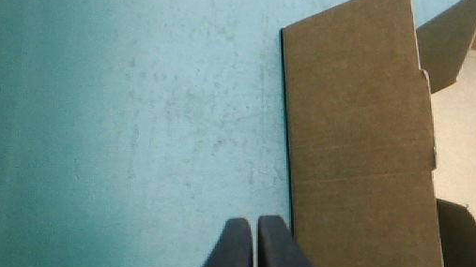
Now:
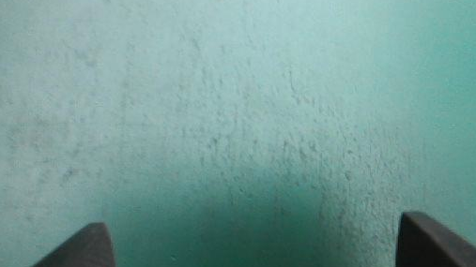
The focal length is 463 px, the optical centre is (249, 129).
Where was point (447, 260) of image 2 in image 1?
on the gripper
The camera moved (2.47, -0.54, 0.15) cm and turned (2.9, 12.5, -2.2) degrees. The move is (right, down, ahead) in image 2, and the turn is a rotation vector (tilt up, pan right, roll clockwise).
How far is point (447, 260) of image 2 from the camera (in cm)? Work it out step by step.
Match in image 1: it moves with the camera, so can't triangulate
Estimated depth ~ 9.4 cm
